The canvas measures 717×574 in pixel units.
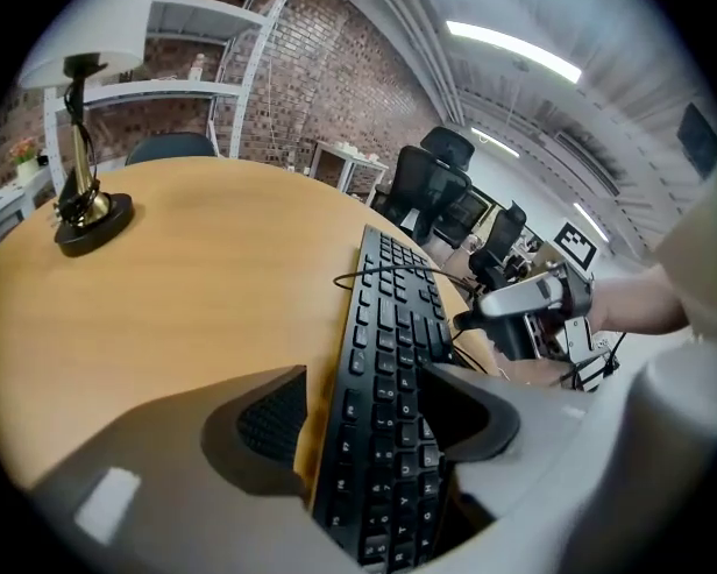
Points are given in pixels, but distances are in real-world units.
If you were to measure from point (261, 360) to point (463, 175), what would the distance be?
1.329 metres

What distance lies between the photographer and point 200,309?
125mm

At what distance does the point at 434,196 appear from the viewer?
1.060 m

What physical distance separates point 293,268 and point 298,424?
160 millimetres

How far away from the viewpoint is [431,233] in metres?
1.342

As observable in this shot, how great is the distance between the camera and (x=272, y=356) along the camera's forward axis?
12.5cm

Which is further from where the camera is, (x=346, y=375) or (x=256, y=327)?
(x=256, y=327)

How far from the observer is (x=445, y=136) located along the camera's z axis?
796 mm

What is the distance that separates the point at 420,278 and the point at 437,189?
3.628 feet

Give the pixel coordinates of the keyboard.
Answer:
[392, 369]

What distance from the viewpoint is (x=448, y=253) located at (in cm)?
268.0

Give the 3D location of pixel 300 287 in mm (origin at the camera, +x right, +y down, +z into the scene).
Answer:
(-62, 0, 185)

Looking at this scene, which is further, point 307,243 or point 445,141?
point 445,141

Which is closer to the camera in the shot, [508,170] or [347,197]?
[347,197]

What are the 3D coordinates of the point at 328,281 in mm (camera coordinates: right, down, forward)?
(-35, -7, 205)

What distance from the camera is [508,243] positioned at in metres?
1.756

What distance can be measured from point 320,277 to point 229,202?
231 mm

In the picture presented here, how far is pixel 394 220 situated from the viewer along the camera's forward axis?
128.7 cm
